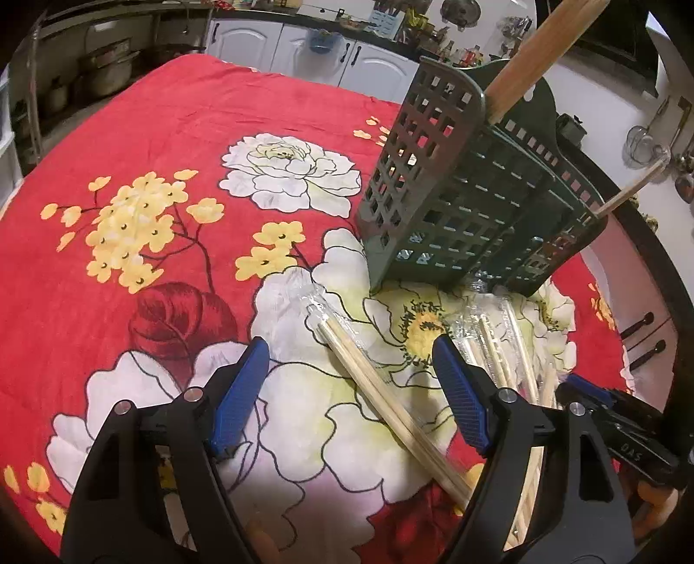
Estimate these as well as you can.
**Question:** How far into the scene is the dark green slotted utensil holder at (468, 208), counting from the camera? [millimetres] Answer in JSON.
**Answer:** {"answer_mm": 119}

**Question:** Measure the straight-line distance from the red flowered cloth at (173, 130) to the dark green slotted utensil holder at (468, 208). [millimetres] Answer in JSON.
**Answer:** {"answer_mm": 245}

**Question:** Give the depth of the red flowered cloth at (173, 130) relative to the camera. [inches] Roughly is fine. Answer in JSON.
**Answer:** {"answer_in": 7}

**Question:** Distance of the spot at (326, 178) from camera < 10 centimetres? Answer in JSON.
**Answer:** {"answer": false}

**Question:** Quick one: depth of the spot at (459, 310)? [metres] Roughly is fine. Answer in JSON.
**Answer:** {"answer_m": 0.16}

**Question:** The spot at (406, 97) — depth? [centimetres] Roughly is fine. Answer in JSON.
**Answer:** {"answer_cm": 13}

